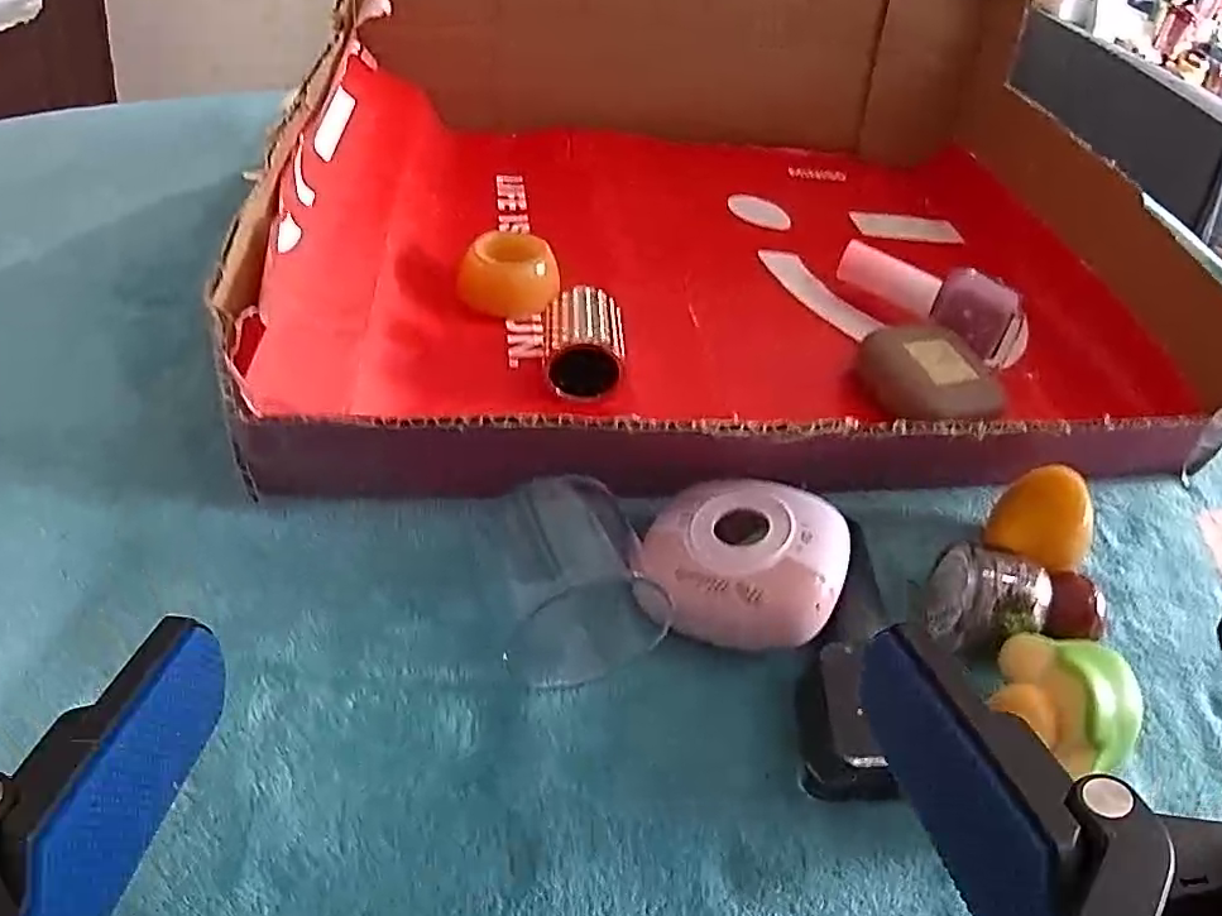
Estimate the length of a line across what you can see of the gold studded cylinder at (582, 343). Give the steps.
Physical size ≈ 2.4 cm
Opposite edges: (545, 343), (623, 343)
Apparent size = 623 − 545 = 78 px
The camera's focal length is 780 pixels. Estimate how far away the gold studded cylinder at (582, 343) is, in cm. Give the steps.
Depth = focal length × physical size ÷ apparent size = 780 × 2.4 ÷ 78 = 24.0 cm
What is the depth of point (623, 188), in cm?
35.7
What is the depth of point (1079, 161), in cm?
30.2
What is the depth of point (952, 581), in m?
0.18
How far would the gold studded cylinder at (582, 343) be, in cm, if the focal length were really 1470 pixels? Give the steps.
Depth = focal length × physical size ÷ apparent size = 1470 × 2.4 ÷ 78 = 45.2 cm
